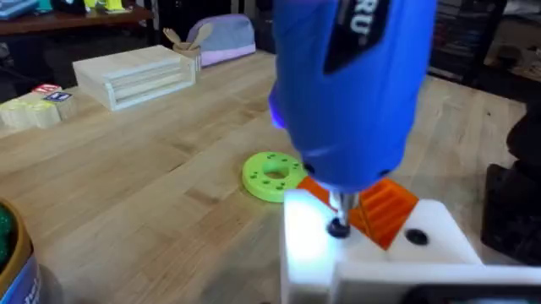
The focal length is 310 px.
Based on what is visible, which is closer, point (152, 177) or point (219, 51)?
point (152, 177)

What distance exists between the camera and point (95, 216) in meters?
0.355

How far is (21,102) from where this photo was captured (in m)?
0.478

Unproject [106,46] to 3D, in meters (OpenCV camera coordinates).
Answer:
(-1.582, -1.066, 3.003)

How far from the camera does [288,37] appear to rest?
4.30 inches

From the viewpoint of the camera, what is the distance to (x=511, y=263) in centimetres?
36.4

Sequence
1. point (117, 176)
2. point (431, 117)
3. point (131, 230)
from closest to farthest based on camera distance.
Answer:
1. point (131, 230)
2. point (117, 176)
3. point (431, 117)

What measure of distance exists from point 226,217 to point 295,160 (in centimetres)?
13.3

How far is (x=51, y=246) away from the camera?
0.319m

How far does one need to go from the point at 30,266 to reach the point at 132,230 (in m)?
0.118

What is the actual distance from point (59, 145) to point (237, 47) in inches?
19.48

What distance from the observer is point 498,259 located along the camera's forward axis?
36.7cm

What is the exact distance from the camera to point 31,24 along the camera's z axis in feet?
4.137

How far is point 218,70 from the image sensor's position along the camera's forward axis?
0.735 meters

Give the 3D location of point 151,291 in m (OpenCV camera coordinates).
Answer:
(-0.110, 0.129, 0.291)

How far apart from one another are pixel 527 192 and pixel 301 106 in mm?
419

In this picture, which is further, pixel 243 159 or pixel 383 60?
pixel 243 159

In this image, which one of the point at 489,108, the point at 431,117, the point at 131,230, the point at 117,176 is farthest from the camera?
the point at 489,108

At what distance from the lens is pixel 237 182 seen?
427mm

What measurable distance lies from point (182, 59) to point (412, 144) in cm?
48.1

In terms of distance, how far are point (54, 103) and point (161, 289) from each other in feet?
1.214

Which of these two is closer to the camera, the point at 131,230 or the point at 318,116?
the point at 318,116

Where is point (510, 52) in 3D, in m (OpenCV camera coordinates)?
(1.237, -0.522, 1.567)
